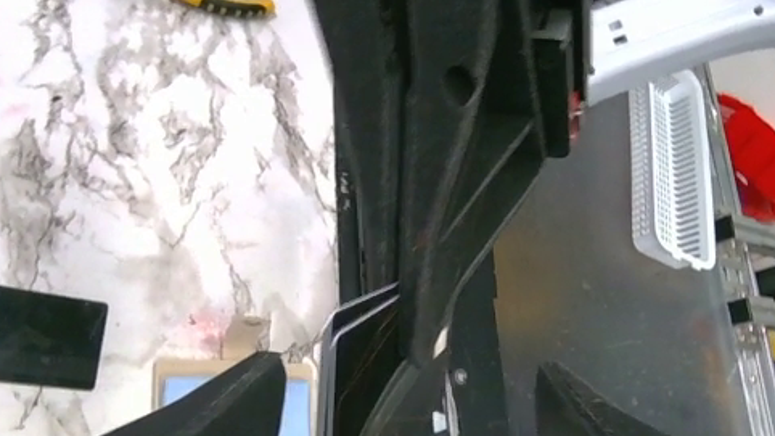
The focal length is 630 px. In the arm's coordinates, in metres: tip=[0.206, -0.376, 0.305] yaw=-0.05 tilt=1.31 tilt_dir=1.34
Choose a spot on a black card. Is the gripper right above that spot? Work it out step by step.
Black card: pixel (12, 333)
Spot straight below the gripper: (365, 391)
Error right in the image ≈ -0.085 m
Error up in the image ≈ 0.071 m
Image right, in the arm's axes = (cos(yaw), sin(yaw)) = (cos(-0.05), sin(-0.05)) = (0.999, -0.050)
Image up, in the arm's axes = (-sin(yaw), cos(yaw)) = (0.050, 0.999)
Move = error right · image right + error up · image up = -0.085 · (0.999, -0.050) + 0.071 · (0.050, 0.999) = (-0.081, 0.075) m
Target = tip + move = (0.206, -0.376) + (-0.081, 0.075) = (0.125, -0.301) m
Distance to move = √((-0.081)² + 0.075²) = 0.110 m
Lined up (within 0.02 m)? 0.110 ≥ 0.02, so no
